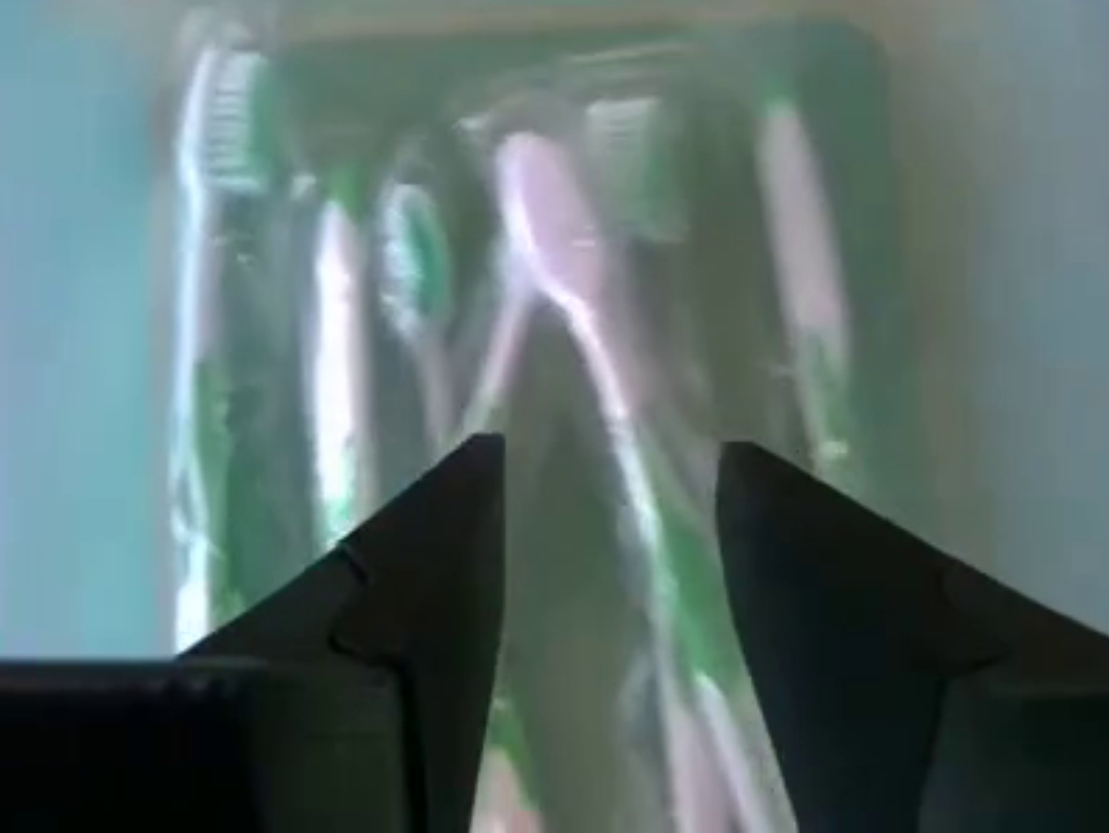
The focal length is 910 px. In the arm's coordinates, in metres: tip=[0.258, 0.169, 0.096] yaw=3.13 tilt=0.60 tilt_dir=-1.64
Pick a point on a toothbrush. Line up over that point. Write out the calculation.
Toothbrush: at (685, 582)
Where the gripper would land: (572, 523)
Offset right in the picture ≈ 0.022 m
Offset up in the picture ≈ -0.012 m
Picture right, in the arm's axes = (cos(yaw), sin(yaw)) = (cos(3.13), sin(3.13)) = (-1.000, 0.012)
Picture up, in the arm's axes = (-sin(yaw), cos(yaw)) = (-0.012, -1.000)
Move = offset right · picture right + offset up · picture up = 0.022 · (-1.000, 0.012) + (-0.012) · (-0.012, -1.000) = (-0.022, 0.012) m
Goal = tip + move = (0.258, 0.169) + (-0.022, 0.012) = (0.236, 0.181) m
Length of the move = √((-0.022)² + 0.012²) = 0.025 m
Lined up before moving (within 0.02 m)? 0.025 ≥ 0.02, so no
